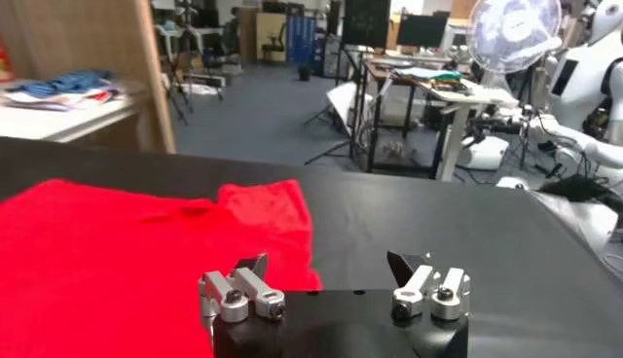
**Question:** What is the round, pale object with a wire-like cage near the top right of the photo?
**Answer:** It is an electric fan.

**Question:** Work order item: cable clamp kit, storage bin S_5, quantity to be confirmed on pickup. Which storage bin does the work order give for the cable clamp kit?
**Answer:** The work order gives storage bin S_5.

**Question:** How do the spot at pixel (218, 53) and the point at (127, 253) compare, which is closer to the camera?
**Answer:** The point at (127, 253)

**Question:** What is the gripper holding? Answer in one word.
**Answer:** Nothing

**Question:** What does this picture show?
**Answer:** A robot's gripper is held over a dark table with some bright fabric on it, in a cluttered workshop or lab.

